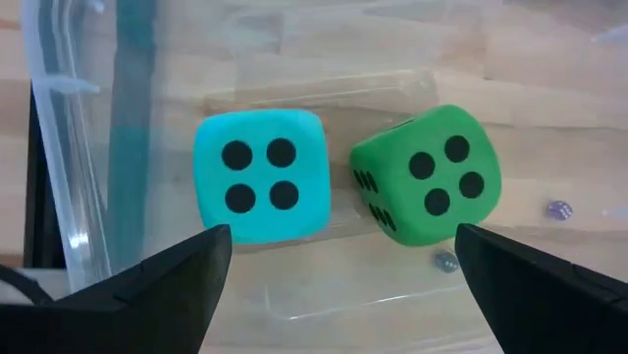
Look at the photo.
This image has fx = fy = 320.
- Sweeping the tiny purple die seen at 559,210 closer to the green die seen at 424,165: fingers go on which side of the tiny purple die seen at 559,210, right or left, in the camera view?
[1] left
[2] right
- [2]
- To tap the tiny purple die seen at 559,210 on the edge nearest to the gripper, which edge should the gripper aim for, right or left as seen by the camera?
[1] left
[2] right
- [1]
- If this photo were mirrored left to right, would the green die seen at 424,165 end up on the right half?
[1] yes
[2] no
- [2]
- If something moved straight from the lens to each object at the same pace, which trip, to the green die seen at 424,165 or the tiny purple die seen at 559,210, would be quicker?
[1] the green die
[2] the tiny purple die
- [1]
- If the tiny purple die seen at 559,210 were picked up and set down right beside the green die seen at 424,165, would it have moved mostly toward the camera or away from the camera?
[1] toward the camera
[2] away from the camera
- [1]
